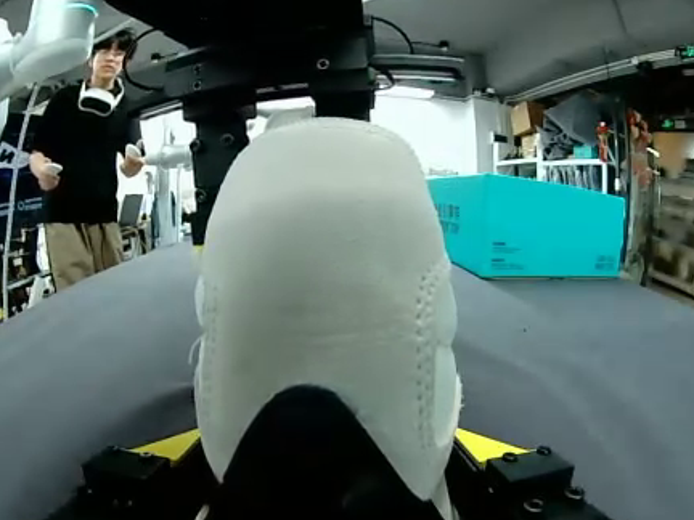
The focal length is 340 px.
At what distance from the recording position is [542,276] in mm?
439

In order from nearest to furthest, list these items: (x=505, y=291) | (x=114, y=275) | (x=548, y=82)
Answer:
(x=505, y=291) → (x=114, y=275) → (x=548, y=82)

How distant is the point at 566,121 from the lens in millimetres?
2697

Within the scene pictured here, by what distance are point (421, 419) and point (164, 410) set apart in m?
0.149

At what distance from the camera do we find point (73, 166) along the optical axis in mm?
954

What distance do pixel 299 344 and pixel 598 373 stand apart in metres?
0.222

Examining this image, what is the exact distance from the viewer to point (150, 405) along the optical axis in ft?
0.501

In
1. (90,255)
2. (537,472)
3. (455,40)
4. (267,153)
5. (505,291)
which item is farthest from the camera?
(455,40)

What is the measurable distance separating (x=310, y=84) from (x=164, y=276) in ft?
1.531

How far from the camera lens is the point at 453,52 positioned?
4.436 meters

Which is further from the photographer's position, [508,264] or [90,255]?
[90,255]

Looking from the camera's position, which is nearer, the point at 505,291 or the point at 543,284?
the point at 505,291

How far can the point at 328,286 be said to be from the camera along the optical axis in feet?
0.235

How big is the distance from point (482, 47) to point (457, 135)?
1.561 meters

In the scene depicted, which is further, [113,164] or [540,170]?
[540,170]

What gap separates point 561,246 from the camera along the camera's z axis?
16.92 inches

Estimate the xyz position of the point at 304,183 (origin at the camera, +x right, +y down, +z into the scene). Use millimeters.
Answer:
(-10, -18, 79)

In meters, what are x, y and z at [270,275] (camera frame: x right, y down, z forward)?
(-0.017, 0.003, 0.073)

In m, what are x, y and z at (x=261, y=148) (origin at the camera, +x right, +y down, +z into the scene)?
(-0.023, -0.031, 0.087)

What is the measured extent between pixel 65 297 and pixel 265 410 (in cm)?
51.3

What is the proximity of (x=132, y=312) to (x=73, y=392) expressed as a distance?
0.169 m

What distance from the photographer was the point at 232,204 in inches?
3.21

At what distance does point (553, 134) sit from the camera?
10.231 ft
